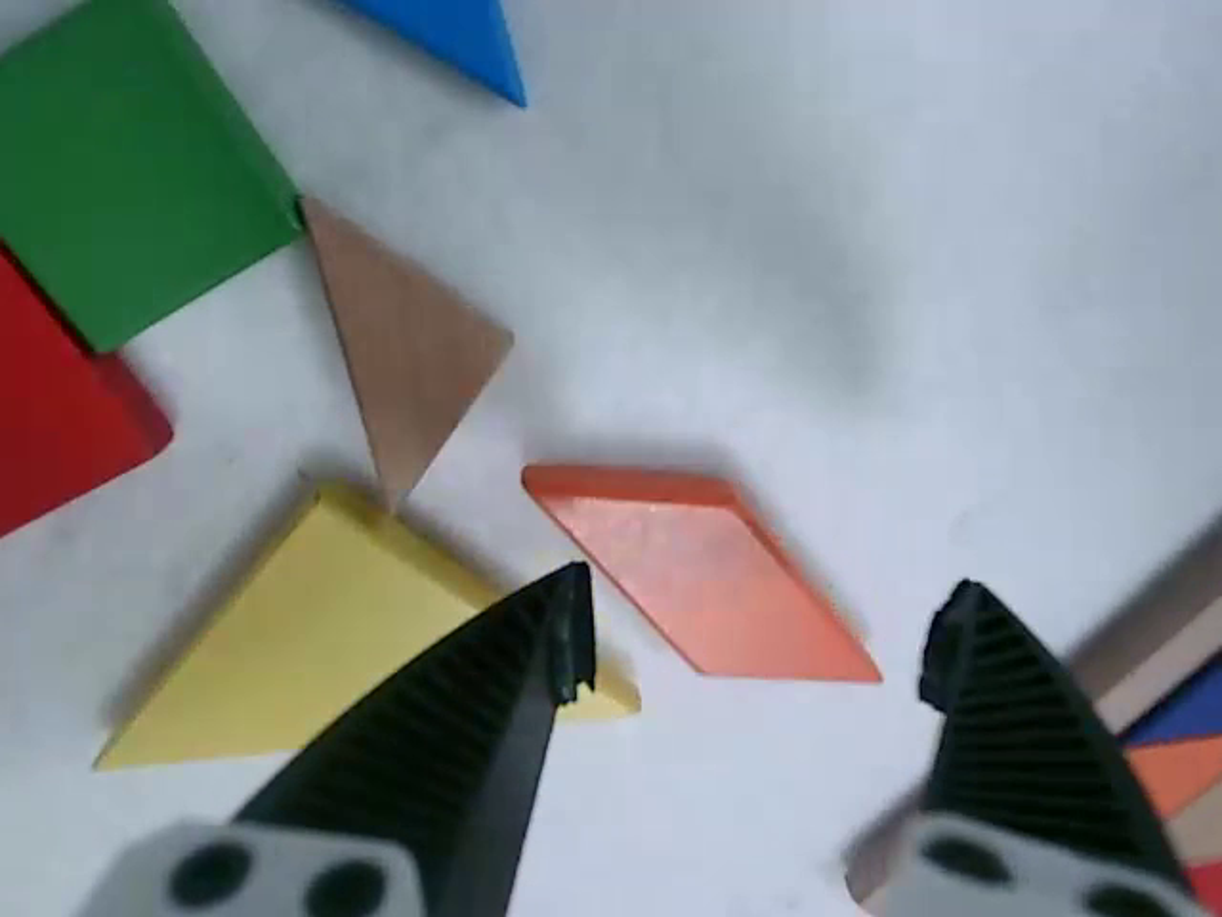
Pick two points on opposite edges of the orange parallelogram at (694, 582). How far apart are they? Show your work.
Real size ~ 2.9 cm
Edge pixels: (652, 622), (759, 521)
Apparent size = sqrt((759 - 652)**2 + (622 - 521)**2) = 147 px
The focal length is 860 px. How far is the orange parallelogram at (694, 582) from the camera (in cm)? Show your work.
Depth = focal length * real size / apparent size = 860 * 2.9 / 147 = 17.0 cm
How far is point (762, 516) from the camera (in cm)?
15.8
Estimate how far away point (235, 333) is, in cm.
13.2
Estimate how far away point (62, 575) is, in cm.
14.3
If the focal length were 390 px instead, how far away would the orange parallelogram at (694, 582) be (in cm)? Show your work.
Depth = focal length * real size / apparent size = 390 * 2.9 / 147 = 7.7 cm
